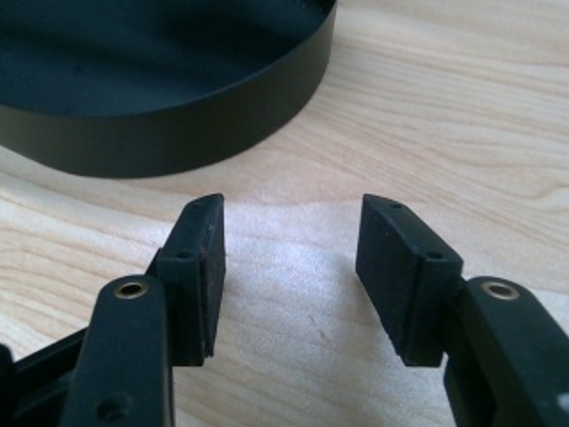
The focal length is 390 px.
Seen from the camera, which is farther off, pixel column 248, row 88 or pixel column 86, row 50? pixel column 86, row 50
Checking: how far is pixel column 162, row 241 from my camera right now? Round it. approx. 12 centimetres
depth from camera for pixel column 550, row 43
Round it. approx. 17 centimetres
